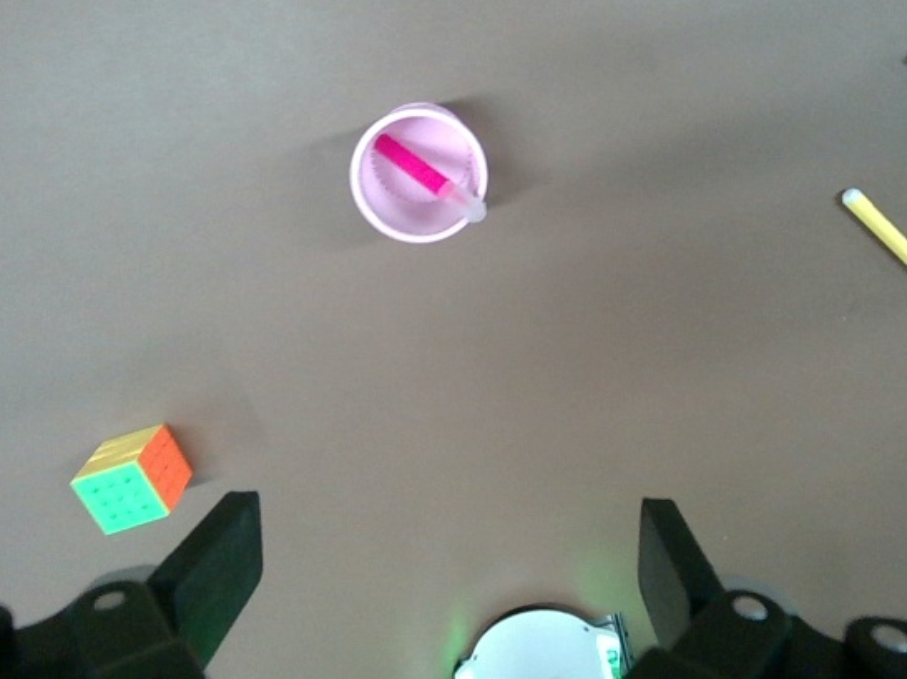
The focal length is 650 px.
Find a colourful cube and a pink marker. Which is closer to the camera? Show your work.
Colourful cube: at (130, 483), depth ≈ 54.0 cm
Pink marker: at (389, 146), depth ≈ 48.6 cm
Compare the depths: 48.6 < 54.0
Answer: pink marker
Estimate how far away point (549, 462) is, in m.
0.64
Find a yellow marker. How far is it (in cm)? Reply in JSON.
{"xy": [854, 198], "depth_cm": 55.5}
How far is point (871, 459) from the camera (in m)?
0.67
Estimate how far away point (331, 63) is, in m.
0.49
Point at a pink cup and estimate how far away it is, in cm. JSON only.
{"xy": [392, 201], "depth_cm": 50.7}
